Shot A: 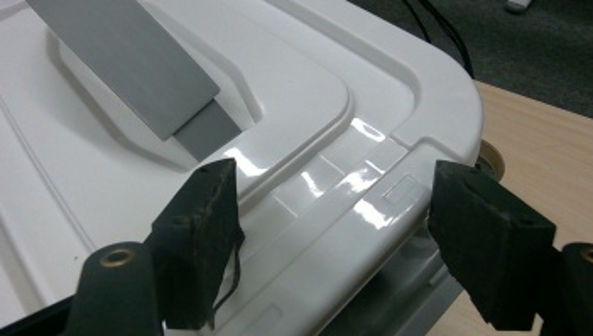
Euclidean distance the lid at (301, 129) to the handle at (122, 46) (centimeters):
7
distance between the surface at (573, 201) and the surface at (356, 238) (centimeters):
22
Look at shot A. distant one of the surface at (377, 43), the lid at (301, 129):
surface at (377, 43)
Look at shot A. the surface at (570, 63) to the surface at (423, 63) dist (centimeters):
134
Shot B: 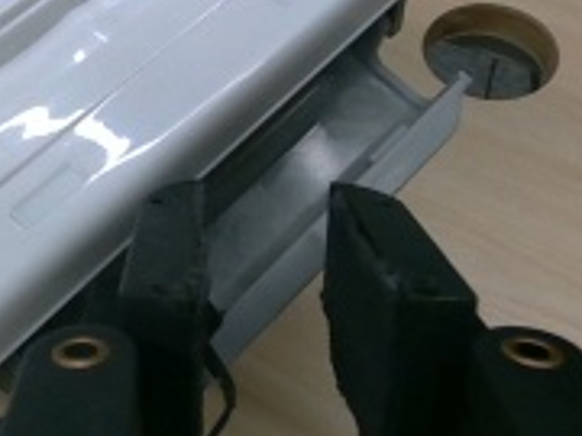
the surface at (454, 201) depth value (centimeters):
24
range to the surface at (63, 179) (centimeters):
8
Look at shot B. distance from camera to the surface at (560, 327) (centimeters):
22
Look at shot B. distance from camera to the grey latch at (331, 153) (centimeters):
13
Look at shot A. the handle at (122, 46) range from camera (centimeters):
14
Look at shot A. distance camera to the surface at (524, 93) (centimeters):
109
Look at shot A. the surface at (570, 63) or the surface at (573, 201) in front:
surface at (573, 201)
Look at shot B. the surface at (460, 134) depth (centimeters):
26
